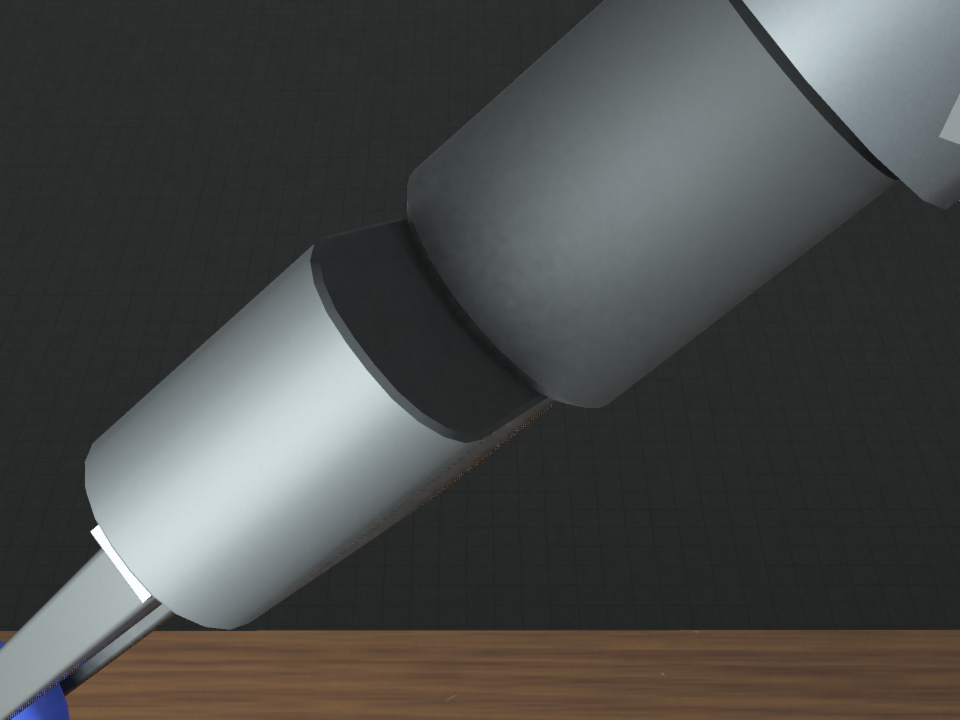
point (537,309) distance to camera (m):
0.3
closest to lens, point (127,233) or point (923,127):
point (923,127)
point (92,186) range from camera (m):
3.0
